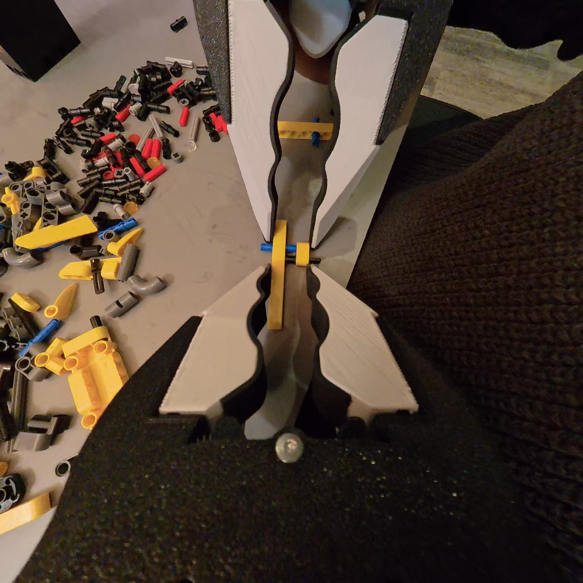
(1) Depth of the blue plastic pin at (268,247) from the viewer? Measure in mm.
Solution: 156
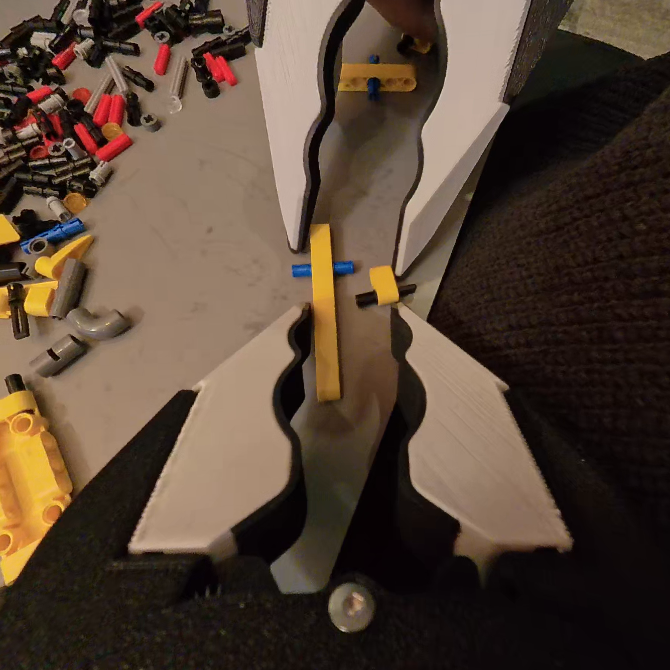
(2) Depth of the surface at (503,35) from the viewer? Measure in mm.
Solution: 115
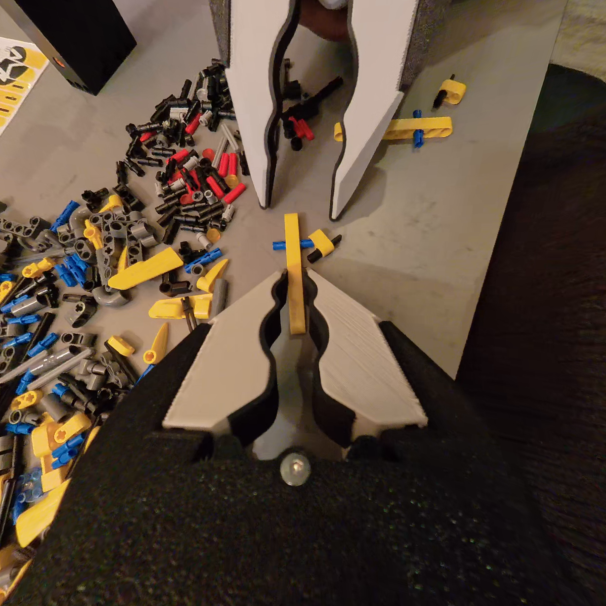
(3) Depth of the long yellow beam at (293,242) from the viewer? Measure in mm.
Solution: 152
